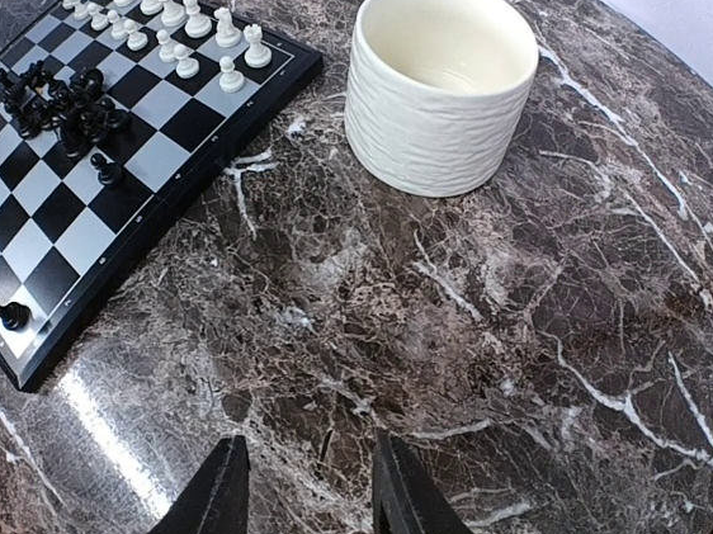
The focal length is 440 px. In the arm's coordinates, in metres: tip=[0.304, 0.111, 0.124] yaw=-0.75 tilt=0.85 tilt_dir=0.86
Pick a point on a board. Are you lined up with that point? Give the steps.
Board: at (23, 223)
Going straight down, the gripper lands at: (321, 433)
Error right in the picture: about -0.190 m
Error up in the picture: about 0.113 m
Picture right, in the arm's axes = (cos(yaw), sin(yaw)) = (cos(-0.75), sin(-0.75)) = (0.732, -0.682)
Picture up, in the arm's axes = (-sin(yaw), cos(yaw)) = (0.682, 0.732)
Move = error right * picture right + error up * picture up = -0.190 * (0.732, -0.682) + 0.113 * (0.682, 0.732) = (-0.062, 0.212) m
Target = tip + move = (0.304, 0.111) + (-0.062, 0.212) = (0.242, 0.323) m
Length of the move = sqrt((-0.062)^2 + 0.212^2) = 0.221 m
Lined up (within 0.02 m)? 0.221 >= 0.02, so no
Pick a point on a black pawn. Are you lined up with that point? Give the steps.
Black pawn: at (111, 173)
Going straight down, the gripper lands at: (321, 433)
Error right in the picture: about -0.123 m
Error up in the picture: about 0.140 m
Picture right, in the arm's axes = (cos(yaw), sin(yaw)) = (cos(-0.75), sin(-0.75)) = (0.732, -0.682)
Picture up, in the arm's axes = (-sin(yaw), cos(yaw)) = (0.682, 0.732)
Move = error right * picture right + error up * picture up = -0.123 * (0.732, -0.682) + 0.140 * (0.682, 0.732) = (0.005, 0.186) m
Target = tip + move = (0.304, 0.111) + (0.005, 0.186) = (0.309, 0.297) m
Length of the move = sqrt(0.005^2 + 0.186^2) = 0.186 m
Lined up (within 0.02 m)? 0.186 >= 0.02, so no
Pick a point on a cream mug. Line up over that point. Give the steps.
Cream mug: at (443, 64)
Going straight down, the gripper lands at: (321, 433)
Error right in the picture: about 0.076 m
Error up in the picture: about 0.201 m
Picture right, in the arm's axes = (cos(yaw), sin(yaw)) = (cos(-0.75), sin(-0.75)) = (0.732, -0.682)
Picture up, in the arm's axes = (-sin(yaw), cos(yaw)) = (0.682, 0.732)
Move = error right * picture right + error up * picture up = 0.076 * (0.732, -0.682) + 0.201 * (0.682, 0.732) = (0.193, 0.095) m
Target = tip + move = (0.304, 0.111) + (0.193, 0.095) = (0.497, 0.206) m
Length of the move = sqrt(0.193^2 + 0.095^2) = 0.215 m
Lined up already (within 0.02 m)? 0.215 >= 0.02, so no
